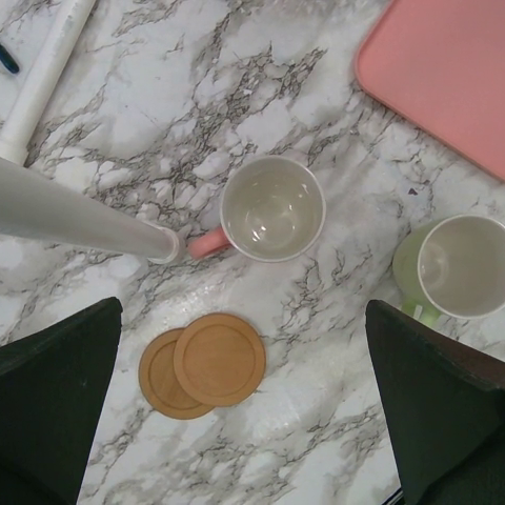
If a pan meant to centre the green mug at (458, 265) went the wrong way, which edge of the view would the green mug at (458, 265) drift toward, left or right?
Right.
In pixel coordinates, is x of the pink mug at (273, 202) minus x of the green mug at (458, 265) positive or negative?
Negative.
In a per-half count of items, which half's total, left or right, does the pink tray at (492, 76) not add to?
Left.
To centre the pink tray at (492, 76) by trimming the frame, which side should I trim, left or right?
Left.
